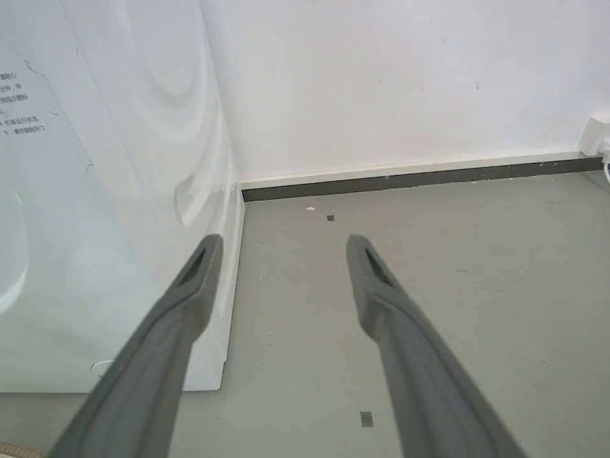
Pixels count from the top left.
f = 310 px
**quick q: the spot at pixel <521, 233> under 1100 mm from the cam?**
Yes

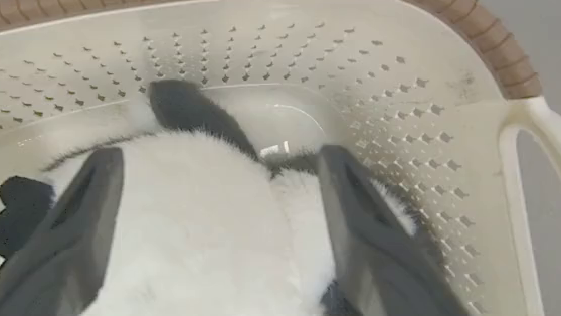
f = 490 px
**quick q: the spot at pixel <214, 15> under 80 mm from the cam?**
No

